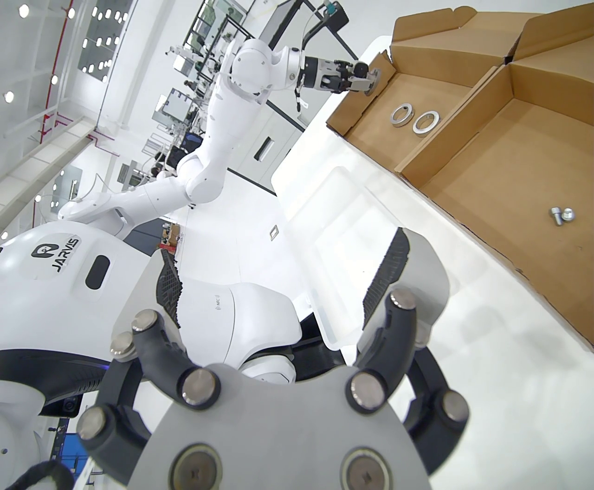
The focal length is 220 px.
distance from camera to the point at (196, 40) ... 15.4 ft.
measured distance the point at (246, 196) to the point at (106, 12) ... 17.3 ft.
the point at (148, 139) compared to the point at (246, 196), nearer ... The point at (246, 196).
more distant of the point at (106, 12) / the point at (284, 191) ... The point at (106, 12).
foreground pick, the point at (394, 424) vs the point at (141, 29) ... The point at (394, 424).
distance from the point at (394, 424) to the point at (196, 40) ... 21.8 ft.
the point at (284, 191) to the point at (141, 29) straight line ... 20.9 ft.
